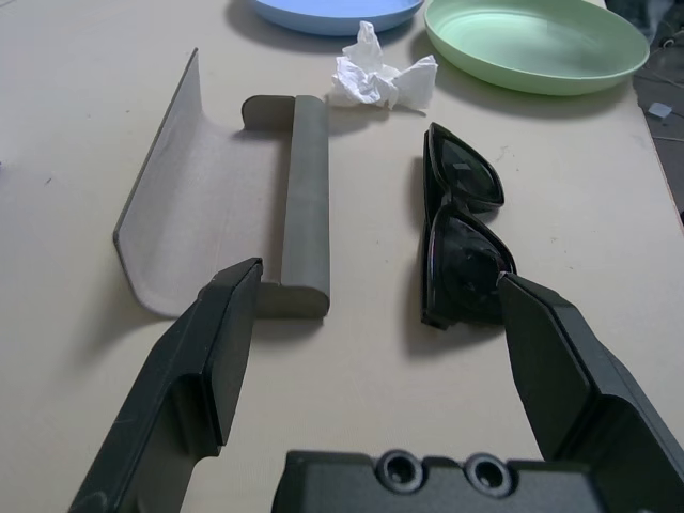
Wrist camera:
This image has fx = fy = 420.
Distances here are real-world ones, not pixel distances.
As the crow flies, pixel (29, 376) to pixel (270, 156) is 17.6 centimeters.
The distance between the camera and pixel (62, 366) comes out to 18.1 centimeters.
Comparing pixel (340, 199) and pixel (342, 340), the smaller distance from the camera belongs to pixel (342, 340).
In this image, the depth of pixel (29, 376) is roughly 17.7 centimeters.
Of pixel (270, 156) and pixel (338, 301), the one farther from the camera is pixel (270, 156).
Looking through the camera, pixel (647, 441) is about 7.0 centimeters away.
